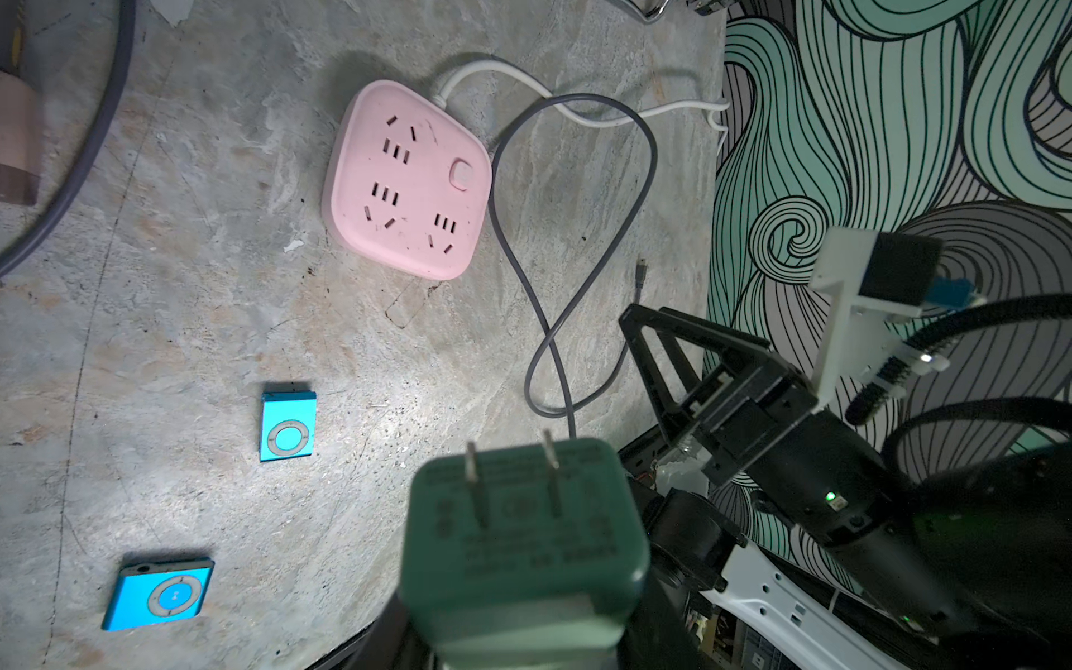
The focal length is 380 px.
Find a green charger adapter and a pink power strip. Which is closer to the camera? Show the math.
Green charger adapter: pixel (526, 556), depth ≈ 6.3 cm
Pink power strip: pixel (407, 187), depth ≈ 23.5 cm
Depths: 6.3 < 23.5
Closer: green charger adapter
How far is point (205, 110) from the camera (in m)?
0.194
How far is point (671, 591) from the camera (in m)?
0.380
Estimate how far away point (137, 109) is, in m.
0.180
